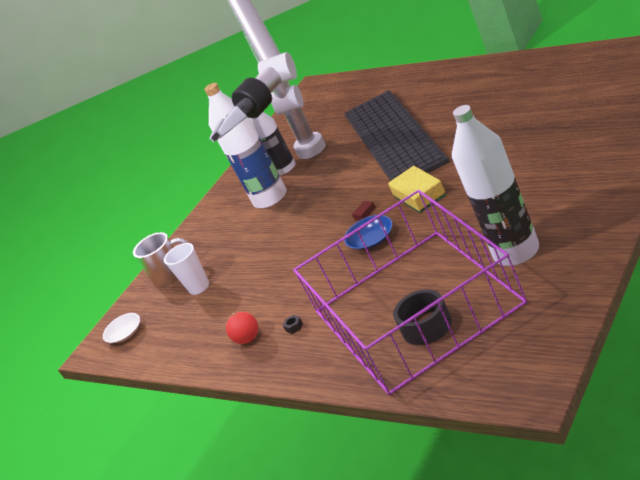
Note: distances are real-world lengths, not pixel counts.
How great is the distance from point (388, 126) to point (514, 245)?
67.9cm

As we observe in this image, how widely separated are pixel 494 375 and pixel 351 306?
383 mm

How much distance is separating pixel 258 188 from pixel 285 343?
1.720 feet

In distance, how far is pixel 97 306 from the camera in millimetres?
3654

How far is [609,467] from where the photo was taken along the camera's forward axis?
2198mm

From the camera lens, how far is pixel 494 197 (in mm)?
1734

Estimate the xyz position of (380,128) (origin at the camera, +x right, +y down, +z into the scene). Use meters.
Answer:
(0.144, -0.265, 2.391)

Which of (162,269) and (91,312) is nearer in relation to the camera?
(162,269)

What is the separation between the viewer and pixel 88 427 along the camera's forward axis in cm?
309.5

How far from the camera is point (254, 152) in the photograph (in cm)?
228.0

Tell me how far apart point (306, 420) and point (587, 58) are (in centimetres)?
118.7

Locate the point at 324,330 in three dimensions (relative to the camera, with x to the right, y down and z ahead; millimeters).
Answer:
(8, 170, 1894)

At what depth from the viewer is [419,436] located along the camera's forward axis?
8.204ft

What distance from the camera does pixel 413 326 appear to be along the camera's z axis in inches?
67.85

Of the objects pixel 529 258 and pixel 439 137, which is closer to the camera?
pixel 529 258

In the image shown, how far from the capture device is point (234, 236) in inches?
90.81

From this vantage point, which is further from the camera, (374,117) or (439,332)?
(374,117)
